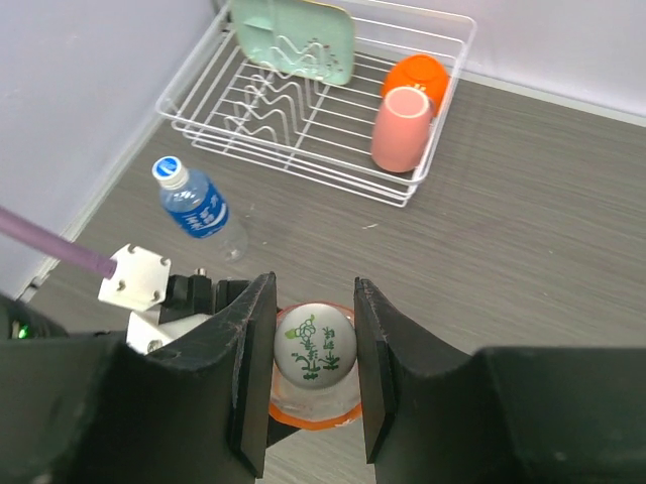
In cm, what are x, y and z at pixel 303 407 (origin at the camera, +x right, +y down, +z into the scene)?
(-0.8, 6.3, 15.0)

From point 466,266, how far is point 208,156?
1.475 feet

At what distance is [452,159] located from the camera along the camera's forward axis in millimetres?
625

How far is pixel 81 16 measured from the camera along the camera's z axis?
58.2cm

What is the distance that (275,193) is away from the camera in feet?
2.06

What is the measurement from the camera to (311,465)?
18.64 inches

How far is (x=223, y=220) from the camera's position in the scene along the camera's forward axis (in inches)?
19.54

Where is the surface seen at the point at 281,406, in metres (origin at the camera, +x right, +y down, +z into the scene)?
(-0.017, 0.066, 0.156)

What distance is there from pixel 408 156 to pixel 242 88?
34.4cm

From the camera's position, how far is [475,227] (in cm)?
57.6

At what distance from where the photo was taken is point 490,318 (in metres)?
0.52

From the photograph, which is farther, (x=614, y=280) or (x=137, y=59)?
(x=137, y=59)

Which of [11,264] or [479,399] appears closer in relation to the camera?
[479,399]

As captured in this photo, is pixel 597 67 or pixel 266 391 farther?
pixel 597 67

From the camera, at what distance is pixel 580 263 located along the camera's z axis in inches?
21.29

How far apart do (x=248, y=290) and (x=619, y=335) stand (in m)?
0.56

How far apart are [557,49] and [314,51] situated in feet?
1.26
